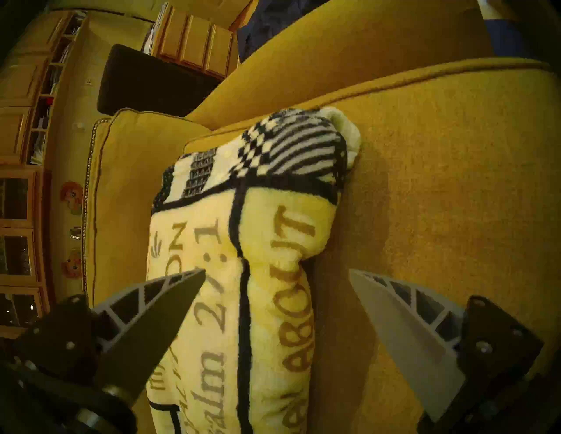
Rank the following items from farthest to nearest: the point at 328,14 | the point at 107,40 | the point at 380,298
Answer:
the point at 107,40
the point at 328,14
the point at 380,298

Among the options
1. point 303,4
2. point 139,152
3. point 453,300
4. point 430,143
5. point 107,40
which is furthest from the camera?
point 107,40

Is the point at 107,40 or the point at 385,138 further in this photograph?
the point at 107,40

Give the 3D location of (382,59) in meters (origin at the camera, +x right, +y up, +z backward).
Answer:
(0.126, 0.185, -0.224)

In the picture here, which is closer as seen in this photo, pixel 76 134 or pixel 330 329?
pixel 330 329

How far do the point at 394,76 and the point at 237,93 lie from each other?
33.9cm

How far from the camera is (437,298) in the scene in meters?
0.068

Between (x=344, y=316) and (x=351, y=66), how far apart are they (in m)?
0.291

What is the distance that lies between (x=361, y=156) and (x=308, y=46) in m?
0.217

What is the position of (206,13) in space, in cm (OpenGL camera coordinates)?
(-68.2, 197.9, -173.2)

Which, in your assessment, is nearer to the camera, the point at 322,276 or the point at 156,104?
the point at 322,276

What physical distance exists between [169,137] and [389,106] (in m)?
0.508

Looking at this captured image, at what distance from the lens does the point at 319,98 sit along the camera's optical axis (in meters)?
0.236

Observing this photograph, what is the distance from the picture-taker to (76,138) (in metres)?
1.472

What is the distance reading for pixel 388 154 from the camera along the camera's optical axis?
0.519 ft

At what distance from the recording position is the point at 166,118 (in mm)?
538

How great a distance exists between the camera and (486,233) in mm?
107

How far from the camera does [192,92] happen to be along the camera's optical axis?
1359 mm

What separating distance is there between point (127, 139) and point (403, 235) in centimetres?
59.5

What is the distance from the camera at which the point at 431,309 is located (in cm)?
6.8

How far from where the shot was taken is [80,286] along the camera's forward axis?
1589mm

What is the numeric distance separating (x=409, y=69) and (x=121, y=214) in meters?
0.602

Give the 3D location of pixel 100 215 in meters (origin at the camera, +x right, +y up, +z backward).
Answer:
(-0.430, -0.001, -0.471)
